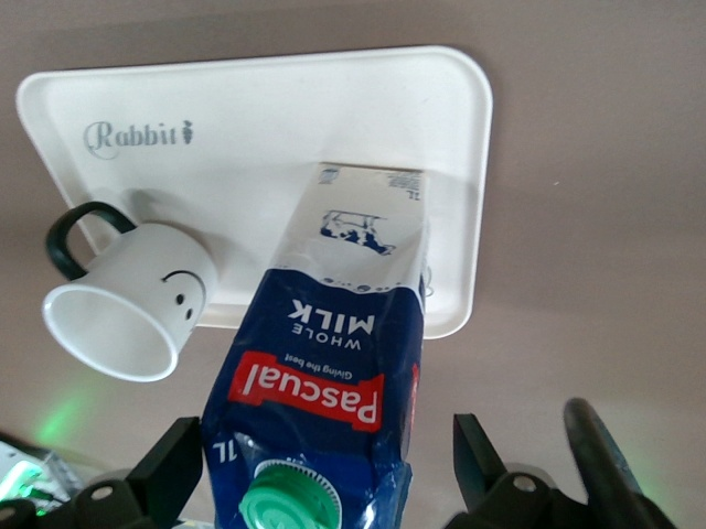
[request] Left/right offset of the milk at [343, 330] with respect to the end effector (centimetres)?
[reply] Should be 0.6 cm to the right.
[request] What horizontal-and-vertical displacement aligns the gripper with the tray at [254, 132] (centimetres)?
[reply] The offset is 5.4 cm to the left and 13.2 cm up.
[request] What's the along-axis gap between the gripper tips and the tray at [254, 132] (centimetres)?
[reply] That'd be 12.9 cm.
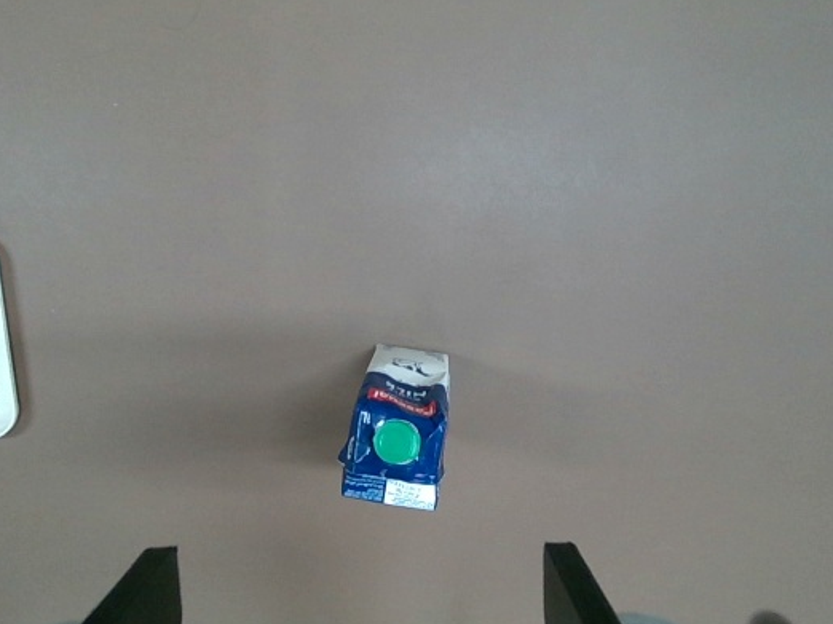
[request] Left/right offset of the milk with respect to the end effector (centimetres)?
[reply] Should be 1.1 cm to the right.
[request] What's the along-axis gap between the gripper tips and the milk (centimetres)?
[reply] That'd be 27.6 cm.
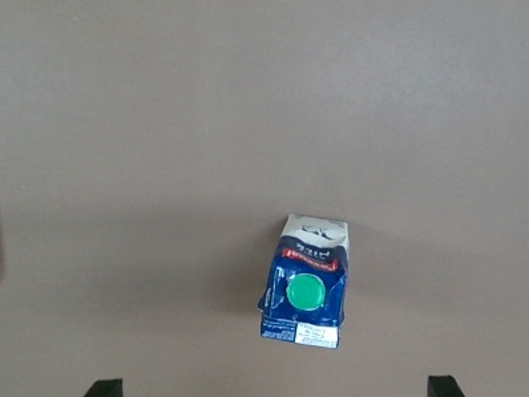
[request] Left/right offset of the upright milk with respect to the end effector (centimetres)?
[reply] Should be 1.1 cm to the right.
[request] What's the along-axis gap between the gripper tips and the upright milk (centimetres)?
[reply] That'd be 28.2 cm.
